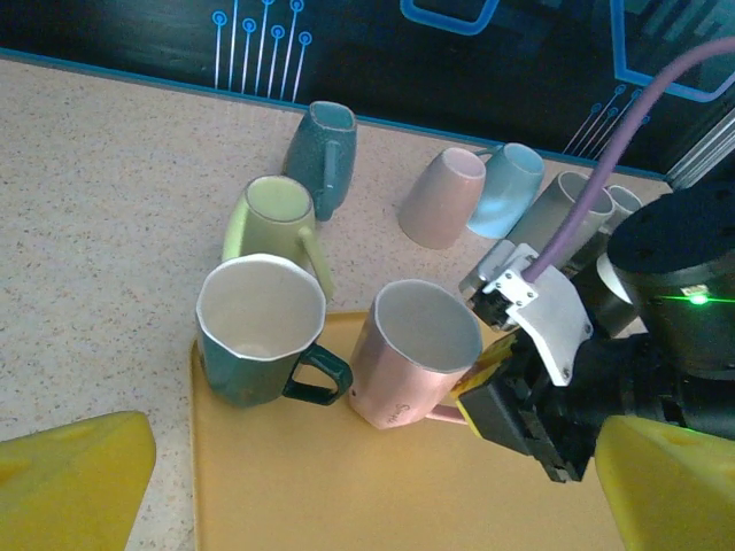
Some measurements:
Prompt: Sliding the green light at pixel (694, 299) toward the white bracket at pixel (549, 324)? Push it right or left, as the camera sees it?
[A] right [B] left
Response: [B] left

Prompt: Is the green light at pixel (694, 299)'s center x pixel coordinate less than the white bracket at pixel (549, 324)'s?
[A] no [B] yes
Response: [A] no

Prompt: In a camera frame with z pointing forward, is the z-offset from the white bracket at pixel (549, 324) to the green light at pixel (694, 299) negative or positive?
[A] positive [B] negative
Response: [B] negative

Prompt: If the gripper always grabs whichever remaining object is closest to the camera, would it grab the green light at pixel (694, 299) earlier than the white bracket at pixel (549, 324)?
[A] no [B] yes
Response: [B] yes

